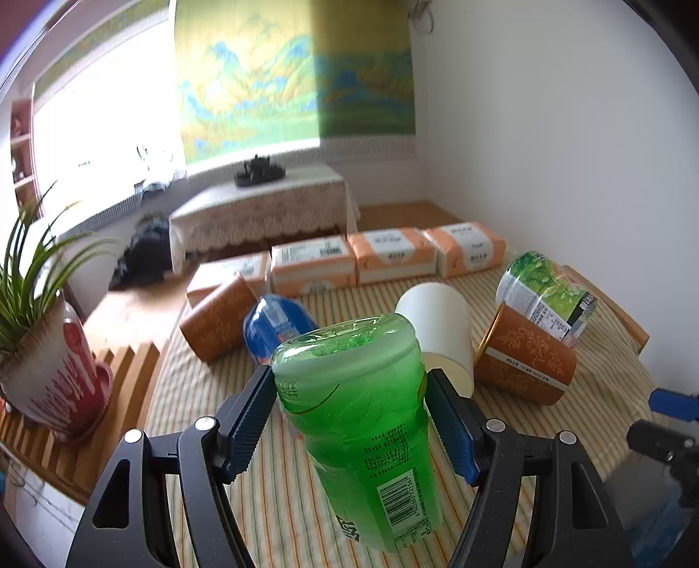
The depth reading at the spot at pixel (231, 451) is 66 mm.
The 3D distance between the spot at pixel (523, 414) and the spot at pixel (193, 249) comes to 1136 mm.
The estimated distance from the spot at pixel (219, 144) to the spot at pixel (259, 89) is 407 mm.
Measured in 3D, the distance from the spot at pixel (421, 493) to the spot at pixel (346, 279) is 285 mm.
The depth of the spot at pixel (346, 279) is 353 mm.
